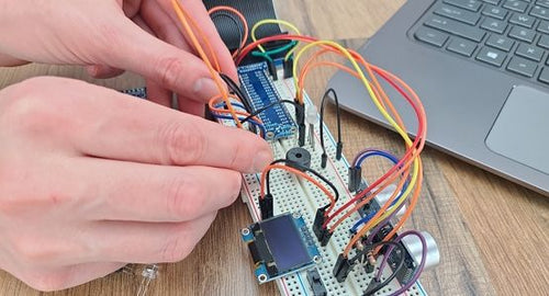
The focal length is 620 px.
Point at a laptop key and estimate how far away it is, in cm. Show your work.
Position in the image: (455, 27)
Edges: (427, 19), (483, 36)
Apparent size = √((483 − 427)² + (36 − 19)²) = 59 px
Actual size ≈ 2.9 cm
Distance = focal length × actual size / apparent size = 620 × 2.9 / 59 = 30.5 cm
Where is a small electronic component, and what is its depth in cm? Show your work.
Position in the image: (280, 247)
Edges: (243, 239), (317, 250)
Apparent size = √((317 − 243)² + (250 − 239)²) = 75 px
Actual size ≈ 2.9 cm
Distance = focal length × actual size / apparent size = 620 × 2.9 / 75 = 24.0 cm
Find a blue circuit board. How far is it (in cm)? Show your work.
Position in the image: (266, 98)
Edges: (247, 65), (286, 137)
Apparent size = √((286 − 247)² + (137 − 65)²) = 82 px
Actual size ≈ 3.9 cm
Distance = focal length × actual size / apparent size = 620 × 3.9 / 82 = 29.5 cm
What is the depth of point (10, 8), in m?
0.25
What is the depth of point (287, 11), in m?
0.36
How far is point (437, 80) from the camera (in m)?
0.29
